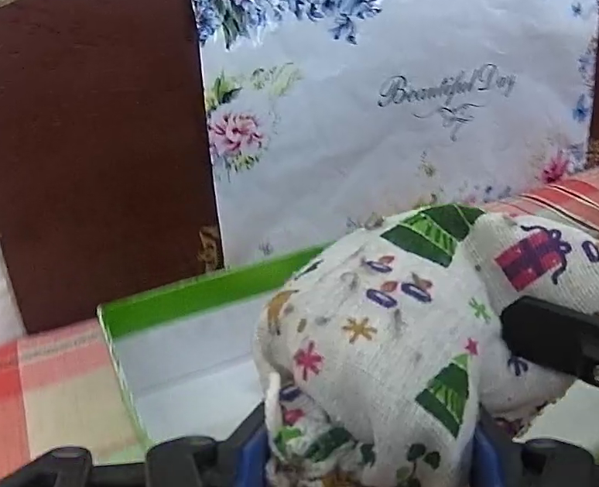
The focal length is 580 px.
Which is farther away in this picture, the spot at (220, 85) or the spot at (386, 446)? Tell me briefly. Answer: The spot at (220, 85).
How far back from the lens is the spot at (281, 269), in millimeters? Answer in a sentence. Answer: It's 355 mm away.
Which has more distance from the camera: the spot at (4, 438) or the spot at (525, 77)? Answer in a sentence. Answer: The spot at (525, 77) is further.
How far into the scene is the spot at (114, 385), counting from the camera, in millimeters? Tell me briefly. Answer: Looks like 358 mm.
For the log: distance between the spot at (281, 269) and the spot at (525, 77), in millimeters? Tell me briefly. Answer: Close to 370 mm.
